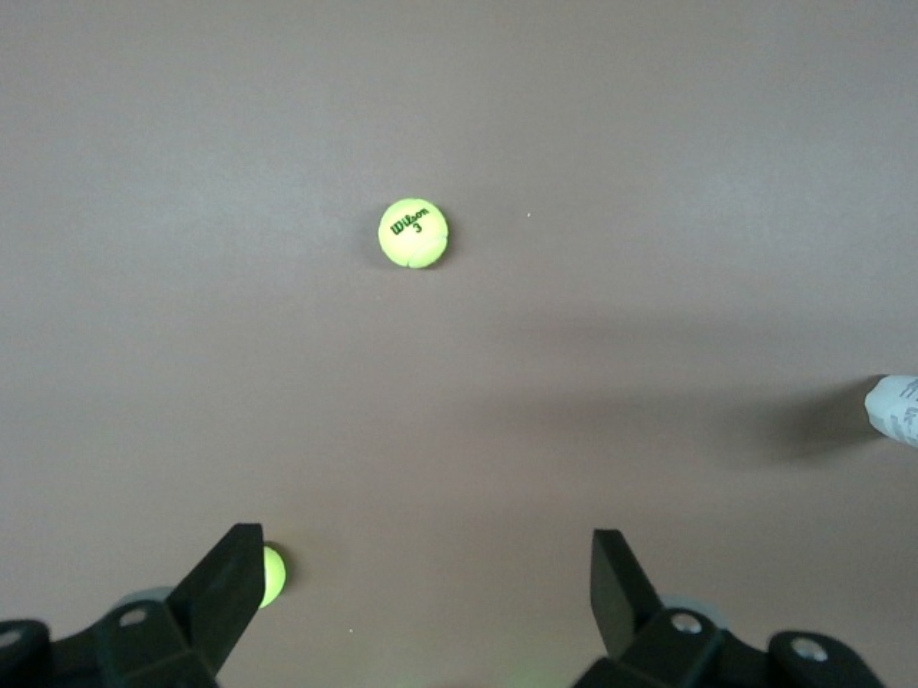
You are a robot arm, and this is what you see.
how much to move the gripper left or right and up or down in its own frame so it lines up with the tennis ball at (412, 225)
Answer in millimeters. Left: 39 millimeters; up: 148 millimeters
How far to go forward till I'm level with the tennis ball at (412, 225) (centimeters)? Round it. Approximately 38 centimeters
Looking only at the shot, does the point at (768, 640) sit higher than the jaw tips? No
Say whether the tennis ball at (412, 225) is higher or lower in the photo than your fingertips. Higher
